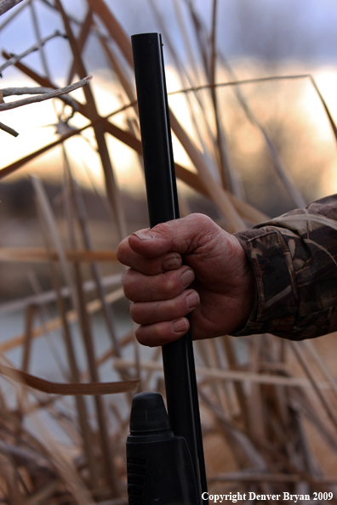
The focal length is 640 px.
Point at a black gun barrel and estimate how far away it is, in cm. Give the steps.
Pixel: (162, 213)
Endpoints: (145, 33), (200, 502)
Span in pixels = √((200 - 145)² + (502 - 33)²) = 472 px
Physical span ≈ 38.3 cm
Distance = focal length · physical span / span in pixels = 640 · 38.3 / 472 = 51.9 cm
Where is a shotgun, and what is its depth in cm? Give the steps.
Pixel: (151, 421)
Endpoints: (151, 33), (171, 502)
Span in pixels = √((171 - 151)² + (502 - 33)²) = 469 px
Physical span ≈ 37.7 cm
Distance = focal length · physical span / span in pixels = 640 · 37.7 / 469 = 51.4 cm
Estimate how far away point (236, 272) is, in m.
0.68
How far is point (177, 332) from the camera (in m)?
0.54
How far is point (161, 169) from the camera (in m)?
0.51
